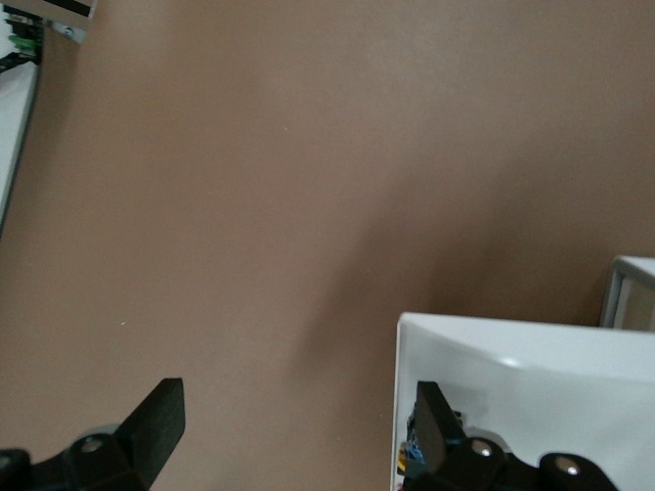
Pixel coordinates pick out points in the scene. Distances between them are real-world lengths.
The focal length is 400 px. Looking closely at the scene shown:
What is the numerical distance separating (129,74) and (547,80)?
1.338 ft

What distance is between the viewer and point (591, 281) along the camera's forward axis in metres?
0.366

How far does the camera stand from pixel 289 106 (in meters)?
0.388

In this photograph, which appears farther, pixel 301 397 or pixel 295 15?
pixel 301 397

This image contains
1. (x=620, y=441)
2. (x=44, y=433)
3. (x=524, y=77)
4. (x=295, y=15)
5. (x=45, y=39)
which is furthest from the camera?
(x=44, y=433)

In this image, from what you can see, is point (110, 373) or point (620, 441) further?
point (110, 373)

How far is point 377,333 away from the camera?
42.6 centimetres

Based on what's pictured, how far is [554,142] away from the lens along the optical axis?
0.345 meters

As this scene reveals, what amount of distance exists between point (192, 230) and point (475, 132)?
0.311m

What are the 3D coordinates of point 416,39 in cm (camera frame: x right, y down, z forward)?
(7.6, -18.5, 34.9)

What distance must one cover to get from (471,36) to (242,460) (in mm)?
547

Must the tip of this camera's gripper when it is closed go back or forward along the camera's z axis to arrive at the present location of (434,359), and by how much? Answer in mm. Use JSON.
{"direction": "forward", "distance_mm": 83}

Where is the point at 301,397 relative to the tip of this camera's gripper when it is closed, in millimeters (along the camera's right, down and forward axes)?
(-23, 118, 304)

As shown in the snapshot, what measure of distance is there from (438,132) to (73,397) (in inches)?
23.35

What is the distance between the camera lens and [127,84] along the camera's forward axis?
419 mm

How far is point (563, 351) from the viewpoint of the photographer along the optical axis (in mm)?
223

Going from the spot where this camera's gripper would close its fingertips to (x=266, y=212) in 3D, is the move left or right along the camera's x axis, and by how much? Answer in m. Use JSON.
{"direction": "left", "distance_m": 0.056}

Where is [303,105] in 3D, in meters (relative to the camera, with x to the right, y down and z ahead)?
(-0.026, -0.137, 0.385)

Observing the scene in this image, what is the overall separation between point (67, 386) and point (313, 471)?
364mm

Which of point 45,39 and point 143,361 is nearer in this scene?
point 45,39

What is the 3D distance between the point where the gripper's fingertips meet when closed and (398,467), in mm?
180

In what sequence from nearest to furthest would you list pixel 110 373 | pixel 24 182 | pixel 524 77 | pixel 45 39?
pixel 524 77
pixel 45 39
pixel 24 182
pixel 110 373

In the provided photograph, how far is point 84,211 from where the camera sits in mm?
471

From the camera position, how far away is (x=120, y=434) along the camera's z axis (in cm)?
11.4

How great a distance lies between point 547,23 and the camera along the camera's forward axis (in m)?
0.325

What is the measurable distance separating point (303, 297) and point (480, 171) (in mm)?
221

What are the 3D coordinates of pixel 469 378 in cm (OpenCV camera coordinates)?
(8.5, 8.1, 24.2)
